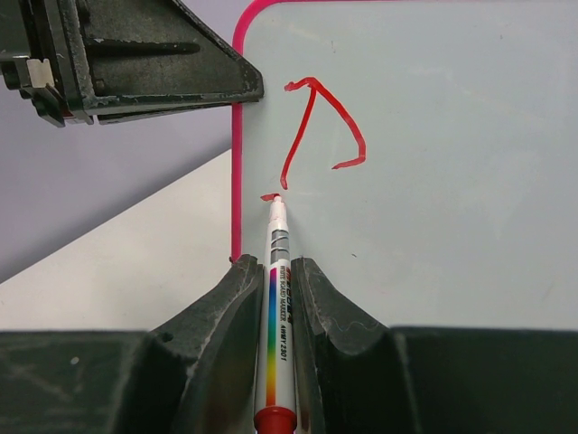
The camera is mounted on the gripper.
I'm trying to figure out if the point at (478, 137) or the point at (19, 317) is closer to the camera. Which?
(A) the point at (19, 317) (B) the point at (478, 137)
B

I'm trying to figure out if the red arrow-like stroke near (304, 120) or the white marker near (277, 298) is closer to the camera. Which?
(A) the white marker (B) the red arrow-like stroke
A

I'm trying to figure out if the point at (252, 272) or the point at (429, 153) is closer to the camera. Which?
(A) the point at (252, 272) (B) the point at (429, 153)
A

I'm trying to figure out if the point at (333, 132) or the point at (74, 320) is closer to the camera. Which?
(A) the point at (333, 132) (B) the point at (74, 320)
A

